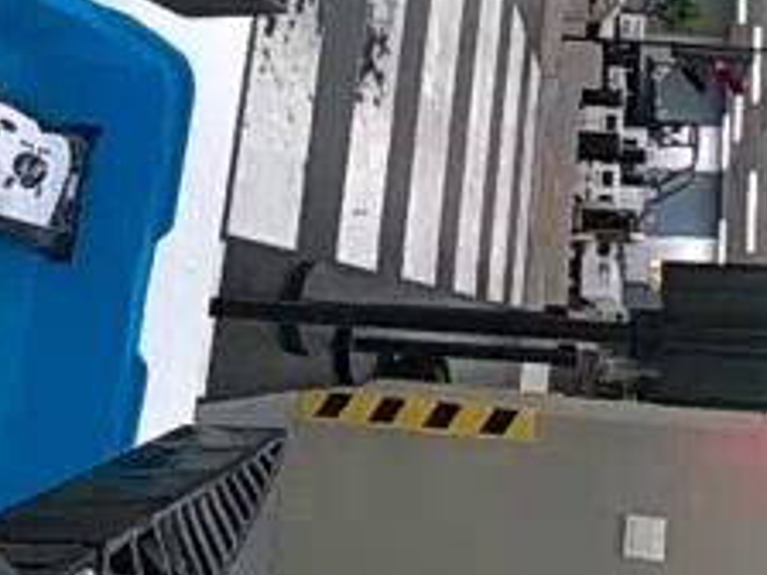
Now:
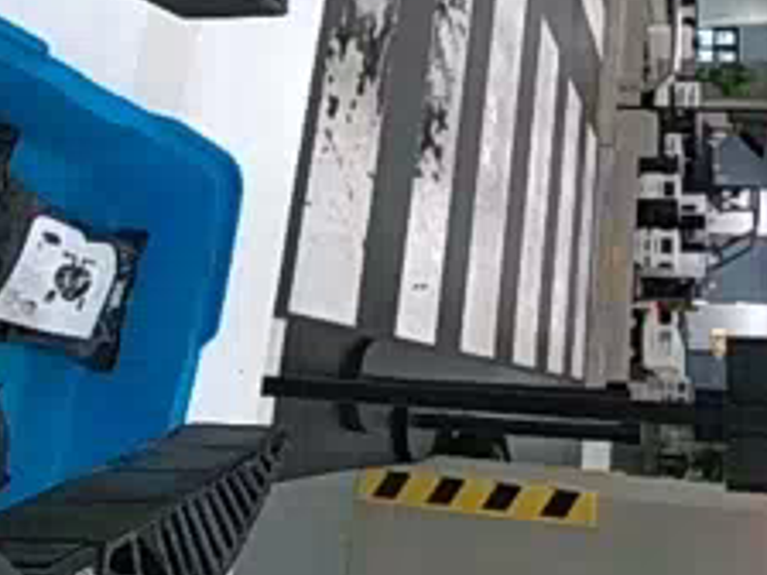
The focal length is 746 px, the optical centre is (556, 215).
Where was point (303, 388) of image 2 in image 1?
[245, 309]
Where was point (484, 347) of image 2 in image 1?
[425, 275]
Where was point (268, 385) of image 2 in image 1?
[214, 305]
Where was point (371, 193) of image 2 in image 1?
[311, 116]
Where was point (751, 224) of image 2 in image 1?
[690, 159]
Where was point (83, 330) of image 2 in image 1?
[42, 218]
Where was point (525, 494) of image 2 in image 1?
[465, 412]
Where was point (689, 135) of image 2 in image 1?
[633, 68]
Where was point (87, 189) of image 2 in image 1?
[38, 79]
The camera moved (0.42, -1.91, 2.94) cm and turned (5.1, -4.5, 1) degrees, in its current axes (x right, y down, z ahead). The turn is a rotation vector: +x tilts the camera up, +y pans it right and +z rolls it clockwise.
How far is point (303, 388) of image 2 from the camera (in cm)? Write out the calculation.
Match in image 1: (245, 309)
Lens distortion: small
Corrected for the turn = (245, 309) rotated by (-5.1, 4.5, -1) degrees = (310, 379)
Parallax in y = 379 - 388 = -9 px, too small to triangulate
Depth by eye ≈ 176.5 cm
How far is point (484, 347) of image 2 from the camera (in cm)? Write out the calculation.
Match in image 1: (425, 275)
Lens distortion: small
Corrected for the turn = (425, 275) rotated by (-5.1, 4.5, -1) degrees = (485, 343)
Parallax in y = 343 - 347 = -4 px, too small to triangulate
Depth by eye ≈ 378.3 cm
